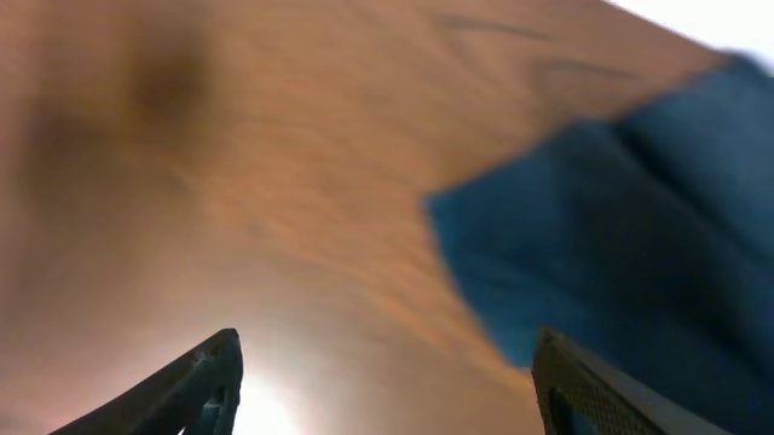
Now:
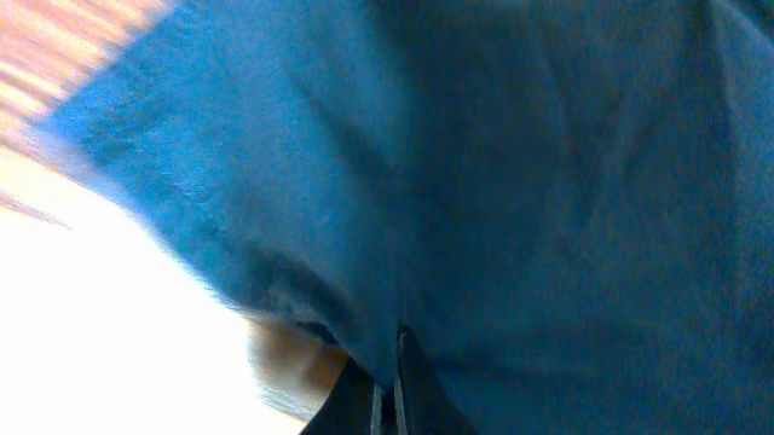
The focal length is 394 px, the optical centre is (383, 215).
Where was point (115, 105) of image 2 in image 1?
[442, 207]
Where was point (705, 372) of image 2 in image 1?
[685, 344]
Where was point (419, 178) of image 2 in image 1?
[544, 241]
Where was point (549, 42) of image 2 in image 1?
[599, 194]
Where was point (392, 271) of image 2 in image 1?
[532, 275]
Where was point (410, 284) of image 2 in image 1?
[539, 281]
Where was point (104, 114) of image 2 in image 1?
[439, 209]
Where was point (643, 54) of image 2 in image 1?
[644, 200]
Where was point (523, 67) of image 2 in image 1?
[587, 202]
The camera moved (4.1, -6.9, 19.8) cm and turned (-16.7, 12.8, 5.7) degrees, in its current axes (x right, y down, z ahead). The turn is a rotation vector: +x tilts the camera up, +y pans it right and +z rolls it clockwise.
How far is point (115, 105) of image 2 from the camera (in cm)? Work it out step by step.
In image 1: (442, 207)
Lens distortion: small
Corrected for the turn = (442, 207) rotated by (16.7, -12.8, -5.7) degrees = (347, 87)
Disparity in x = 347 − 115 = 232 px
Pixels from centre = 347 − 383 = -36 px
Depth = (focal length × move right − pixels from centre × move ahead) ÷ disparity = (394 × 4.1 − (-36) × 19.8) ÷ 232 = (1615.4 − (-712.8)) ÷ 232 = 2328.2 ÷ 232 = 10.0 cm
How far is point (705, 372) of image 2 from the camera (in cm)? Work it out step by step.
In image 1: (685, 344)
Lens distortion: small
Corrected for the turn = (685, 344) rotated by (16.7, -12.8, -5.7) degrees = (560, 195)
Disparity in y = 195 − 372 = -177 px
Pixels from centre = 195 − 215 = -20 px
Depth = (focal length × move down − pixels from centre × move ahead) ÷ disparity = (394 × (-6.9) − (-20) × 19.8) ÷ (-177) = (-2718.6 − (-396)) ÷ (-177) = -2322.6 ÷ (-177) = 13.1 cm
